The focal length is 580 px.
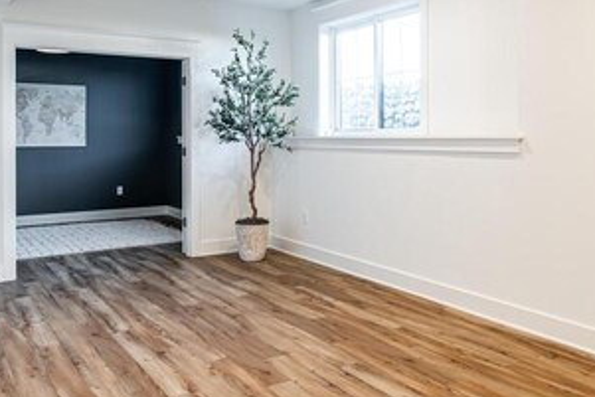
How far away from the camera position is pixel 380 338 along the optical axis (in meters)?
3.42

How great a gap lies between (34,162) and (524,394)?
674 cm

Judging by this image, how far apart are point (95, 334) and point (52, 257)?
2.44 meters

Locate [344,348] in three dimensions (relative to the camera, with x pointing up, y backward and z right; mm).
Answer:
(-811, -3284, 268)

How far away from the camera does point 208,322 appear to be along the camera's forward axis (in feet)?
12.3

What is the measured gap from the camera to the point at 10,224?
16.2 feet

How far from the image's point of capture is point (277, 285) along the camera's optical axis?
15.2 ft

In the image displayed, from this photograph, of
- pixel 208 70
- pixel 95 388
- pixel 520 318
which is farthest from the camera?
pixel 208 70

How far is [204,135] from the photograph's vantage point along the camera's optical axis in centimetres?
561

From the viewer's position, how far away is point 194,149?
560cm

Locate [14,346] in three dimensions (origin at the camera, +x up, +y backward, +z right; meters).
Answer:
(-0.81, -3.45, -1.59)

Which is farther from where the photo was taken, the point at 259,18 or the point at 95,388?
the point at 259,18

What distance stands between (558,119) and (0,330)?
3.53m

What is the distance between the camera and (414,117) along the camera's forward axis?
4.55m

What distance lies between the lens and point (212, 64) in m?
5.57

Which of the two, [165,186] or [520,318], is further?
[165,186]

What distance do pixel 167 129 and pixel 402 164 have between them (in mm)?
4784

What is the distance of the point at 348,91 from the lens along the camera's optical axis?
5.30 m

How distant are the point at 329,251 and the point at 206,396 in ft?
8.57

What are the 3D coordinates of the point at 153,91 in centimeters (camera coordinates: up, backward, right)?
(156, -824, -206)

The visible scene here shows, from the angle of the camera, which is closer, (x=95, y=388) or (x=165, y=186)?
(x=95, y=388)

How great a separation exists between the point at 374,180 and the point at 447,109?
35.3 inches

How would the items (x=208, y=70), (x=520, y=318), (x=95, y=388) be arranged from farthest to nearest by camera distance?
(x=208, y=70) → (x=520, y=318) → (x=95, y=388)
